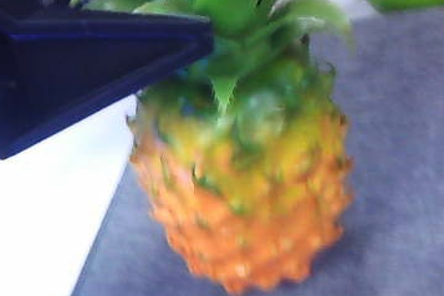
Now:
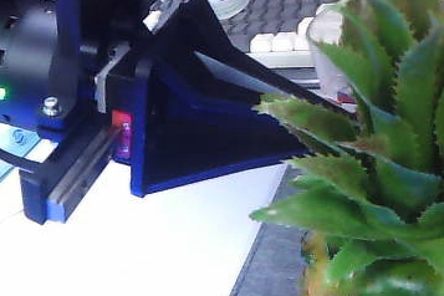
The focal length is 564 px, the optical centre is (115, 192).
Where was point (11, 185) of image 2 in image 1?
out of view
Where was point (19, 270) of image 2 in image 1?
out of view
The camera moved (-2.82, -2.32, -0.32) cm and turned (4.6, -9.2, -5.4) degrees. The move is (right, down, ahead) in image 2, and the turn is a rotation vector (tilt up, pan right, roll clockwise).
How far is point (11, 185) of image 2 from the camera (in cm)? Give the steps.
In image 1: out of view, so can't triangulate
Estimated depth ≈ 65.0 cm
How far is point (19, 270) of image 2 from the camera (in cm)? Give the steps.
In image 1: out of view, so can't triangulate
Estimated depth ≈ 52.8 cm
